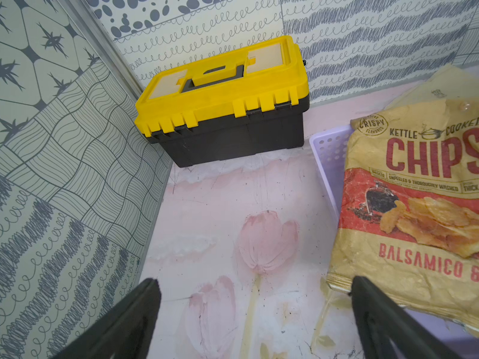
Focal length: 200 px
- Relative to my fingertips, how far to the side is the tan bag at 441,232?
1. right 0.206 metres
2. left 0.206 metres
- 1
- After going 0.05 metres forward, am I still short of the tan bag at 441,232?
1. No
2. Yes
- 2
